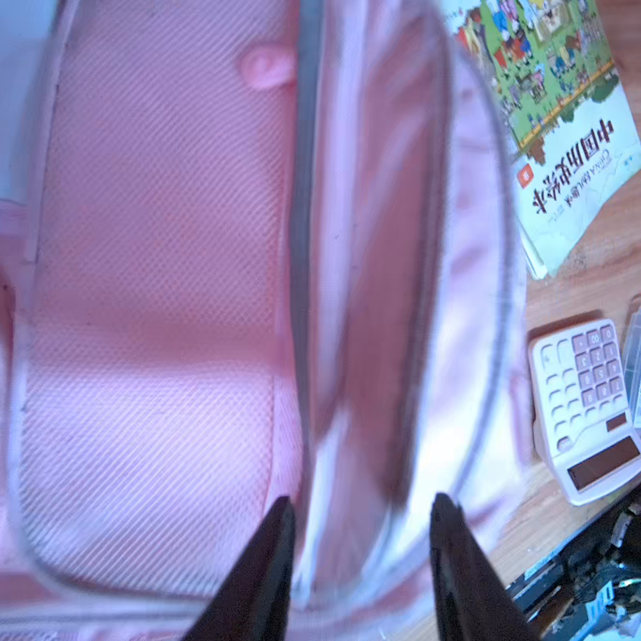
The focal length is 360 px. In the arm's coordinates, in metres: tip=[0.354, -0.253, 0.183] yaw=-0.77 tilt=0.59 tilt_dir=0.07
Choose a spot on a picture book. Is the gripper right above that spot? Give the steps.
Picture book: pixel (538, 49)
Going straight down, the gripper lands at: (257, 382)
Gap right in the picture ≈ 0.243 m
Gap up in the picture ≈ 0.254 m
Picture right, in the arm's axes = (cos(yaw), sin(yaw)) = (cos(-0.77), sin(-0.77)) = (0.718, -0.696)
Picture up, in the arm's axes = (-sin(yaw), cos(yaw)) = (0.696, 0.718)
Move = gap right · picture right + gap up · picture up = 0.243 · (0.718, -0.696) + 0.254 · (0.696, 0.718) = (0.351, 0.013) m
New position = tip + move = (0.354, -0.253) + (0.351, 0.013) = (0.705, -0.240) m
Distance to move = √(0.351² + 0.013²) = 0.351 m
Lined up (within 0.02 m)? 0.351 ≥ 0.02, so no
